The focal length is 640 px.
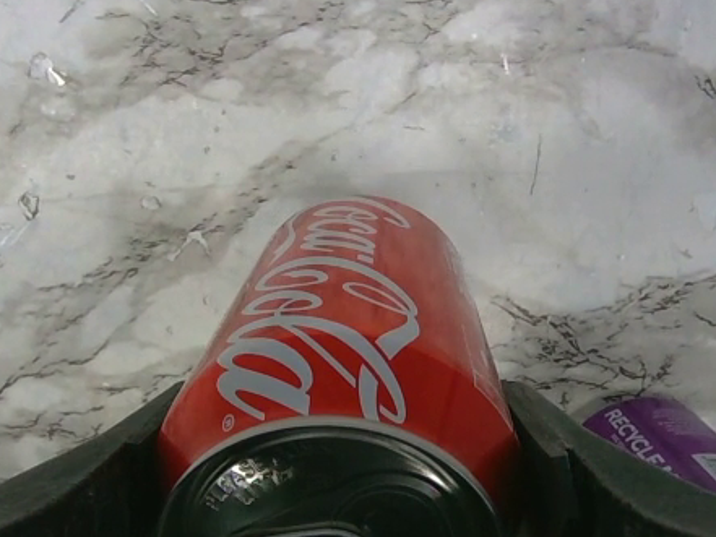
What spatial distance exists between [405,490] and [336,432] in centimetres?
1.3

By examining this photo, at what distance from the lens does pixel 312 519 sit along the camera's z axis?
73mm

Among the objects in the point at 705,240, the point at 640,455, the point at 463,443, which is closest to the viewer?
the point at 463,443

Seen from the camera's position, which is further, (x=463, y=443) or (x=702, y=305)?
(x=702, y=305)

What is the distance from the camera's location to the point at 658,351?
0.805ft

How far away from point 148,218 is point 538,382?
0.519ft

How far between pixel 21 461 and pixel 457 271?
194 millimetres

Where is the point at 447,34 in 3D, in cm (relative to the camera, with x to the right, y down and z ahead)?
(3.0, -7.7, 21.5)

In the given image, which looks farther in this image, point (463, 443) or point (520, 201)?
point (520, 201)

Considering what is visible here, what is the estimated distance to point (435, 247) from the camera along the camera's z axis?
0.561 feet

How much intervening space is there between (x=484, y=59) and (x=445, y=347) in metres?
0.137

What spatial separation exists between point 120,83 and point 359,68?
0.258 feet

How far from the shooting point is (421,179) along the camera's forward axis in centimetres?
22.6

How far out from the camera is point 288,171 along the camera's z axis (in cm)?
22.5

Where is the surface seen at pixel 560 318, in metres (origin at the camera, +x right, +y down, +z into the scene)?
(0.078, 0.019, 0.241)

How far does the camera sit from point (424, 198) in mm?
228

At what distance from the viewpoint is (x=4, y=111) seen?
0.217 meters

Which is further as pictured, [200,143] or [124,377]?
[124,377]

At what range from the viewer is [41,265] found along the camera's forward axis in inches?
9.08

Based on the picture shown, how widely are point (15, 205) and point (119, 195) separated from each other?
36 mm

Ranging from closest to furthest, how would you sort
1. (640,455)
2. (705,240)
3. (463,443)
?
(463,443), (640,455), (705,240)

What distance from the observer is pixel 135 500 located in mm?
98

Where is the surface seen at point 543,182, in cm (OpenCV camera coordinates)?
(6.6, -3.0, 22.8)
